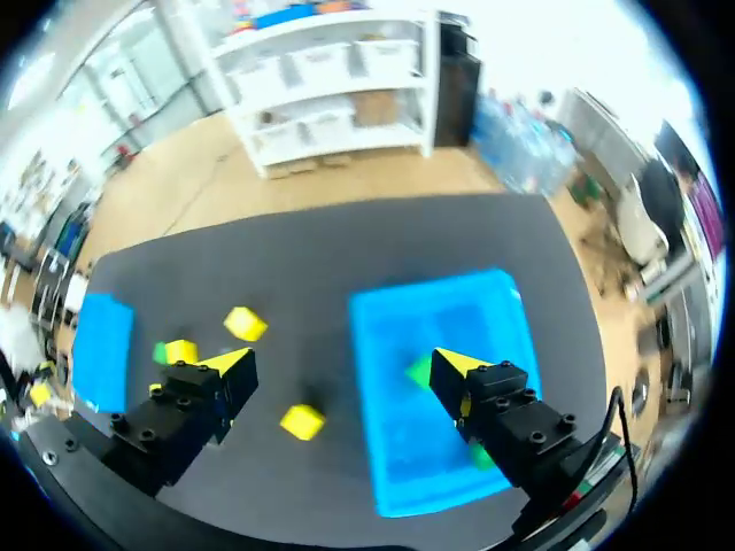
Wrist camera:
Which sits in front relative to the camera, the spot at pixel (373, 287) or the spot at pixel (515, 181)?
spot at pixel (373, 287)
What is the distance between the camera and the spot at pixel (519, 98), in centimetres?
114.7
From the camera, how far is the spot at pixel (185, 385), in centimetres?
5.7
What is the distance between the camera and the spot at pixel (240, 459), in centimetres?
21.8
